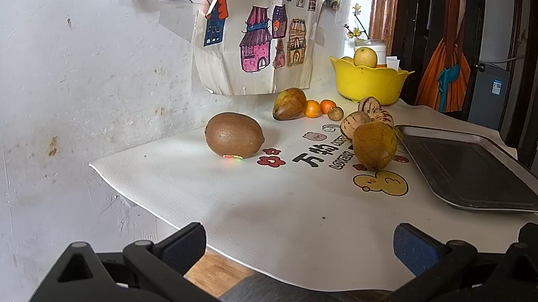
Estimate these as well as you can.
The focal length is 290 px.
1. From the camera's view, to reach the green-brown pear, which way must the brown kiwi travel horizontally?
right
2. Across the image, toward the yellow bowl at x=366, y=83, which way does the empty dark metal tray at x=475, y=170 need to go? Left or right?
left
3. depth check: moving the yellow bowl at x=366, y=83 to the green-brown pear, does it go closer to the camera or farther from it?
closer
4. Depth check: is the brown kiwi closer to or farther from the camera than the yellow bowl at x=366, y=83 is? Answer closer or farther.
closer
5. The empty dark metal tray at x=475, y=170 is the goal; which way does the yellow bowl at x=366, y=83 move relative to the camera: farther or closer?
closer
